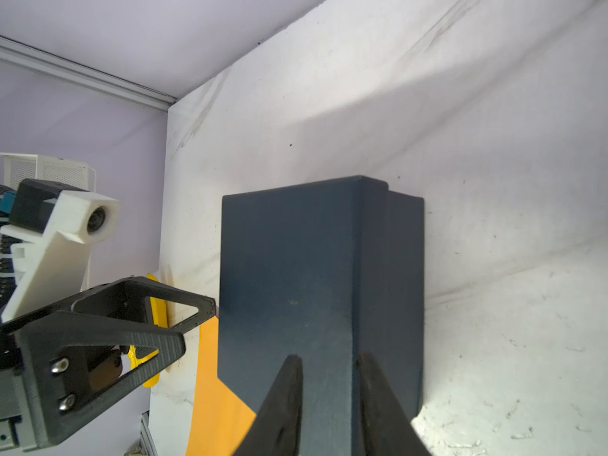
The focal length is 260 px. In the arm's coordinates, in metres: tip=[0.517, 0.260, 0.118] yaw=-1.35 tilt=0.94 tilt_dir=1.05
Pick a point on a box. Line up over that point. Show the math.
Box: at (302, 276)
Where the gripper would land: (384, 339)
Error right in the picture ≈ -0.032 m
Error up in the picture ≈ 0.029 m
Picture right, in the arm's axes = (cos(yaw), sin(yaw)) = (cos(-1.35), sin(-1.35)) = (0.219, -0.976)
Picture up, in the arm's axes = (-sin(yaw), cos(yaw)) = (0.976, 0.219)
Move = error right × picture right + error up × picture up = -0.032 × (0.219, -0.976) + 0.029 × (0.976, 0.219) = (0.021, 0.038) m
New position = tip + move = (0.517, 0.260) + (0.021, 0.038) = (0.538, 0.298) m
Length of the move = √(0.021² + 0.038²) = 0.043 m
Already lined up (within 0.02 m)? 0.043 ≥ 0.02, so no
